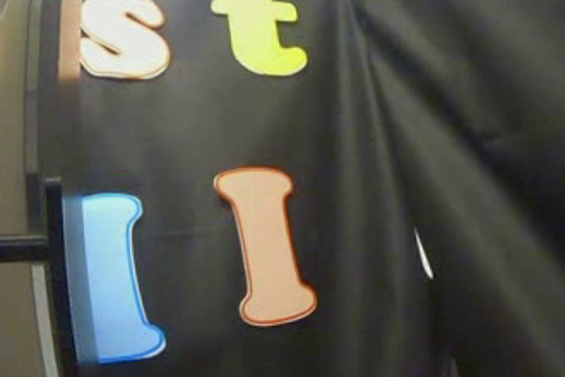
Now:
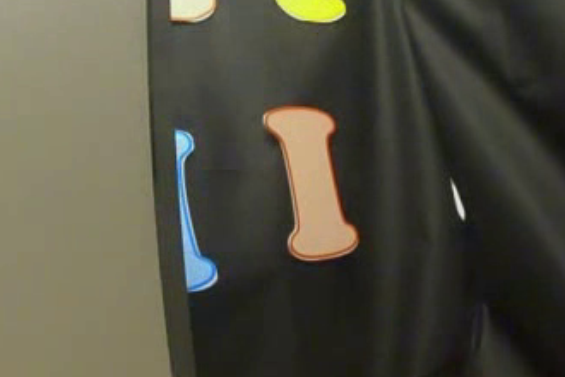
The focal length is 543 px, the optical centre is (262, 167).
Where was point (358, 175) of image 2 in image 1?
[317, 236]
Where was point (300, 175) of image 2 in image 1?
[254, 238]
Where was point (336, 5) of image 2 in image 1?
[297, 56]
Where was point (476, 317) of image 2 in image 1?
[443, 374]
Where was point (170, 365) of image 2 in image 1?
out of view
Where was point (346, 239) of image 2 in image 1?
[303, 302]
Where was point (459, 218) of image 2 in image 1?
[425, 276]
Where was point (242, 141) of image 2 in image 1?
[192, 204]
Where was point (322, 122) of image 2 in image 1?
[279, 182]
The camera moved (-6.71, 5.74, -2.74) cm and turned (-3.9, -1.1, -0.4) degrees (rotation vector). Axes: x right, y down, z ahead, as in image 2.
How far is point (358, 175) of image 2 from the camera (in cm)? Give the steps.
Match in image 1: (317, 236)
Lens distortion: too large to triangulate
Depth by eye: about 105.9 cm
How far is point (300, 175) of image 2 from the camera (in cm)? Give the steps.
Match in image 1: (254, 238)
Lens distortion: too large to triangulate
Depth by eye: about 99.7 cm
